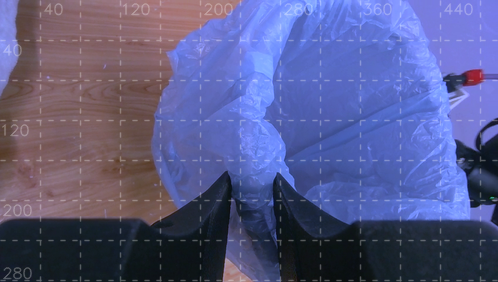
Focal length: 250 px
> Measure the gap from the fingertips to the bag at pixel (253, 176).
about 2.6 cm
